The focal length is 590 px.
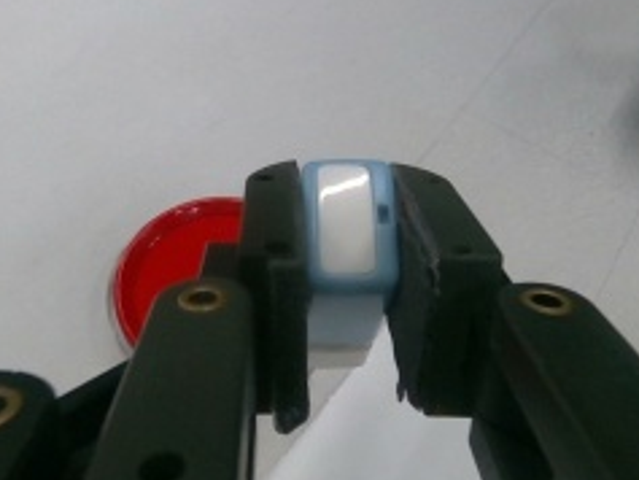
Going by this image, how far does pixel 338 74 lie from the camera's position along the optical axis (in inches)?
11.58

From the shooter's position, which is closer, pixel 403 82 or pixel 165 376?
pixel 165 376

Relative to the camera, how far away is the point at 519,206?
0.843 feet

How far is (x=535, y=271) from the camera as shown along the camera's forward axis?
0.783 ft

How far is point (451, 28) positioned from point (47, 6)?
8.38 inches

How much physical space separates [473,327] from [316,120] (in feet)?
0.660

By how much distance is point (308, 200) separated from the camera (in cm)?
10.7

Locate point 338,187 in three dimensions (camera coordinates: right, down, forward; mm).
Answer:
(3, -9, 108)

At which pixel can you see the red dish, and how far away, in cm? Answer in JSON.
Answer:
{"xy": [181, 262], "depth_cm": 21.2}

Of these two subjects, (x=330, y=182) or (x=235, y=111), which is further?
(x=235, y=111)

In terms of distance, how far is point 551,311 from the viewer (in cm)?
7.8

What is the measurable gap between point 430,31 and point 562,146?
0.314 ft

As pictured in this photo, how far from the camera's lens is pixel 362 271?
10.2 centimetres

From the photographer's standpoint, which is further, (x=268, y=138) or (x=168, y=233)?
(x=268, y=138)

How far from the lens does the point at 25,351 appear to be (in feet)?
0.661

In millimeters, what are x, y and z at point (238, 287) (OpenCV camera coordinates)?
(-11, 7, 82)

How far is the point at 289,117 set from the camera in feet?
0.902

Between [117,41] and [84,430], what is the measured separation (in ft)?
0.867
